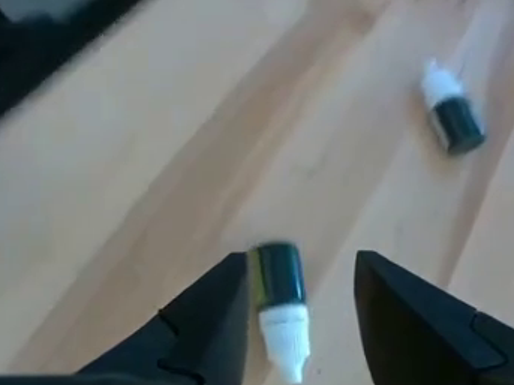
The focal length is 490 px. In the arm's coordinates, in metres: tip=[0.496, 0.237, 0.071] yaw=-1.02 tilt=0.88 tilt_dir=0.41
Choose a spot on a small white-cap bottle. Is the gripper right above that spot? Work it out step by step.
Small white-cap bottle: pixel (276, 277)
Where the gripper would land: (265, 343)
Error right in the image ≈ 0.003 m
Error up in the image ≈ 0.022 m
Image right, in the arm's axes = (cos(yaw), sin(yaw)) = (cos(-1.02), sin(-1.02)) = (0.523, -0.852)
Image up, in the arm's axes = (-sin(yaw), cos(yaw)) = (0.852, 0.523)
Move = error right · image right + error up · image up = 0.003 · (0.523, -0.852) + 0.022 · (0.852, 0.523) = (0.020, 0.009) m
Goal = tip + move = (0.496, 0.237) + (0.020, 0.009) = (0.516, 0.246) m
Distance to move = √(0.020² + 0.009²) = 0.022 m
Lined up (within 0.02 m)? 0.022 ≥ 0.02, so no
